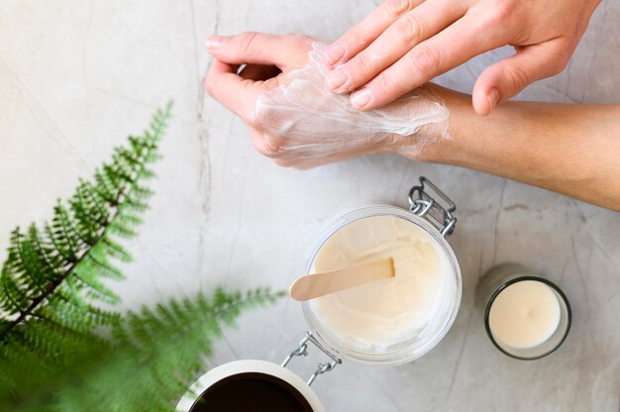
[request] I'm wondering whether the glass candle container is less wide than 1 in. Reply YES or NO.
[reply] NO
[request] how far between the glass jar seen at <439, 310> and the glass candle container seen at <523, 312>
Roughly is fine.
[reply] 2 in
[request] Camera-to-glass candle container range? Roughly is fine.
[reply] 22 in
[request] Verify: width of the glass jar seen at <439, 310> > 2.1 in? Reply YES or NO.
[reply] YES
[request] What distance is the wooden spatula from the camera at? Roughly is fine.
[reply] 20 in
